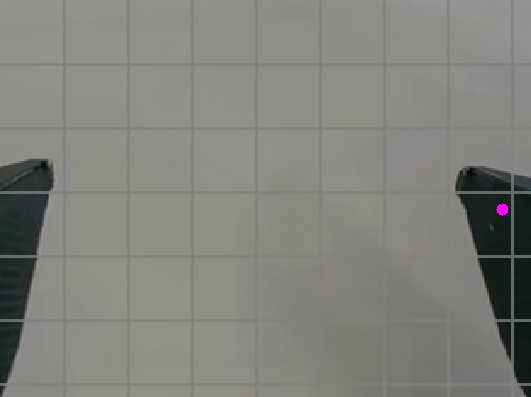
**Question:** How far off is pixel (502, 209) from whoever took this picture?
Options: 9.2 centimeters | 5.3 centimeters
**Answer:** 9.2 centimeters

